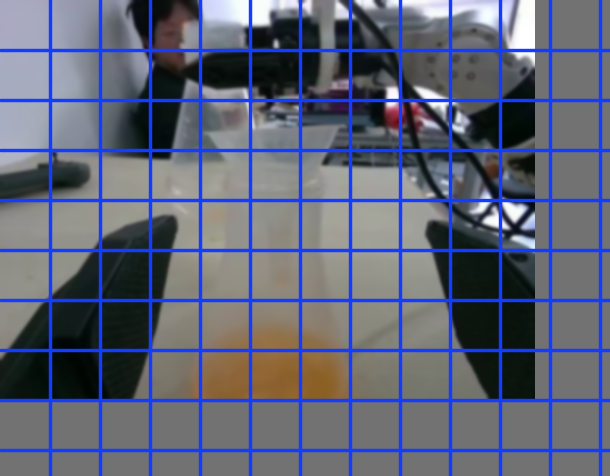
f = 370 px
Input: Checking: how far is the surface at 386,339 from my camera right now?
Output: 24.5 cm.
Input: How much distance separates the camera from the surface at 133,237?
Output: 7.6 cm.
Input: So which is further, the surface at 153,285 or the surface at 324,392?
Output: The surface at 324,392.
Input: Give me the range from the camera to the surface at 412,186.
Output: 63.2 cm.
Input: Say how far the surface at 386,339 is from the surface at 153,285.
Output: 20.7 cm.
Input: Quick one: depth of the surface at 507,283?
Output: 6.7 cm.
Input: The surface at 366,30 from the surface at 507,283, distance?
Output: 24.5 cm.
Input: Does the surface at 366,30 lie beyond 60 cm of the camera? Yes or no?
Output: No.
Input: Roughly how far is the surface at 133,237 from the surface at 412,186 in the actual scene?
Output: 62.2 cm.
